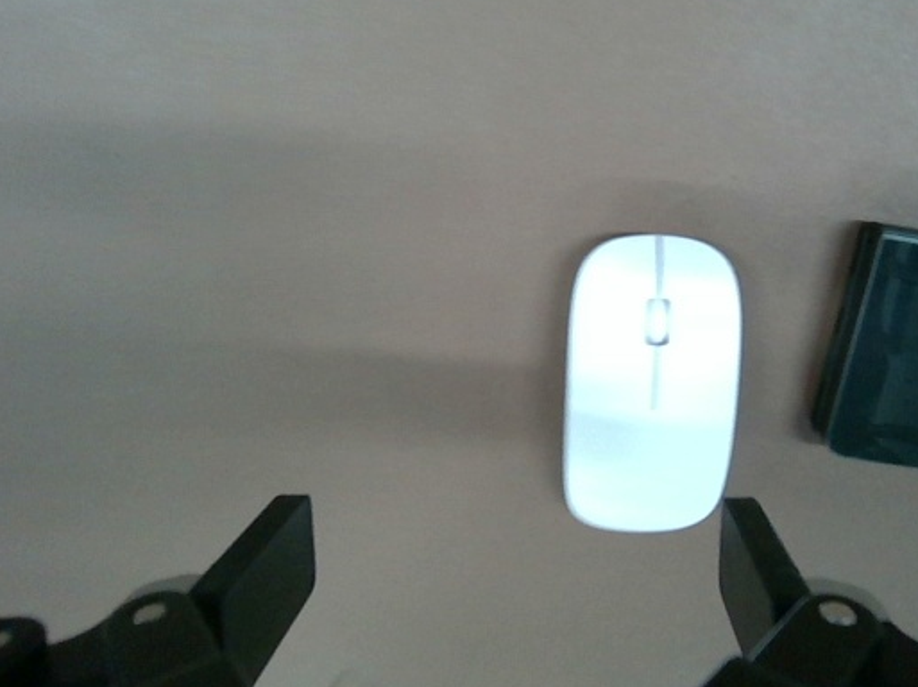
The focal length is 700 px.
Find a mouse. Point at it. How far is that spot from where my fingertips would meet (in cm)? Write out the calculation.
Where the fingertips would meet: at (516, 536), depth ~ 16.4 cm
Mouse: at (655, 297), depth ~ 22.6 cm
Ahead = object depth - fingertip depth = 22.6 - 16.4 = 6.2 cm
Right of the fingertips ~ 4.1 cm
Down from the fingertips ~ -5.5 cm
Total distance = sqrt(ahead**2 + right**2 + down**2) = sqrt(6.2**2 + 4.1**2 + (-5.5)**2) = 9.2 cm
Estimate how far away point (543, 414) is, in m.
0.258
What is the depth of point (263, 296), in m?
0.246
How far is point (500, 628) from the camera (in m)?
0.277
